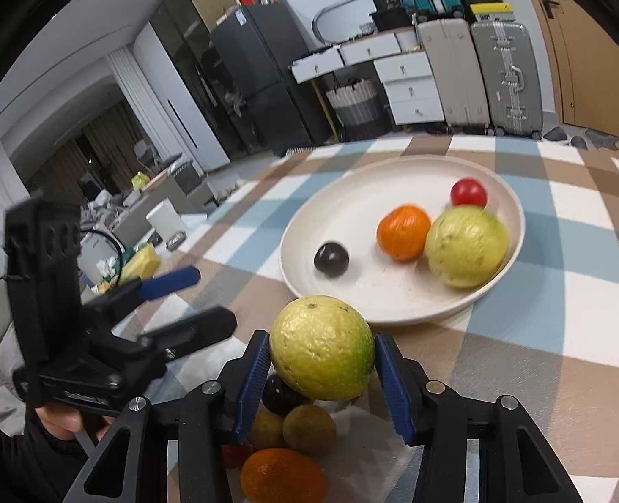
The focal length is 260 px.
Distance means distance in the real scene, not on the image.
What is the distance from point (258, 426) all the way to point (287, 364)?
4.9 centimetres

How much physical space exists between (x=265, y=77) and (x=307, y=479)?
224.7cm

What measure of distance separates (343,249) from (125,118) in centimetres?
464.2

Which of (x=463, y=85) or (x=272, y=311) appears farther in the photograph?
(x=463, y=85)

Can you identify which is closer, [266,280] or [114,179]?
[266,280]

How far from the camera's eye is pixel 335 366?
93mm

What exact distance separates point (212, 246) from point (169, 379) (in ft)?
0.669

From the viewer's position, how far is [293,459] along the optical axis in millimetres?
86

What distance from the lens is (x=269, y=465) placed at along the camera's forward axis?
81 millimetres

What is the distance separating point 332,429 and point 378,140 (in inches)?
16.26

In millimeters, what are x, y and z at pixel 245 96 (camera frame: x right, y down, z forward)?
(-571, -1382, 1953)

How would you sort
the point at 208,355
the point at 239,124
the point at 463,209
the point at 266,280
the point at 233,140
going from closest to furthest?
1. the point at 463,209
2. the point at 208,355
3. the point at 266,280
4. the point at 239,124
5. the point at 233,140

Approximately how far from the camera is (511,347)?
0.338 ft

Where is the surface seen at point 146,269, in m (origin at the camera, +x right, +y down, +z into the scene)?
(-0.441, 0.037, 0.600)

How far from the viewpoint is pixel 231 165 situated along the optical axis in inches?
118.33

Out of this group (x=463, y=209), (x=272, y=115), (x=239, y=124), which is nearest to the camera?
(x=463, y=209)

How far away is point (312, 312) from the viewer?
0.105 m

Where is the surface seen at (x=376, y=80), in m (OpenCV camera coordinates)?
(0.467, -1.265, 1.554)

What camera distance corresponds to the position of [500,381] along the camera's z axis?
0.307 feet

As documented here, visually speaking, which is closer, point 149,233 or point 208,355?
point 208,355

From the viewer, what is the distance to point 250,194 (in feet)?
1.453

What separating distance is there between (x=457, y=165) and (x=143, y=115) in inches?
146.69

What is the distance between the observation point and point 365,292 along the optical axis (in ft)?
0.574
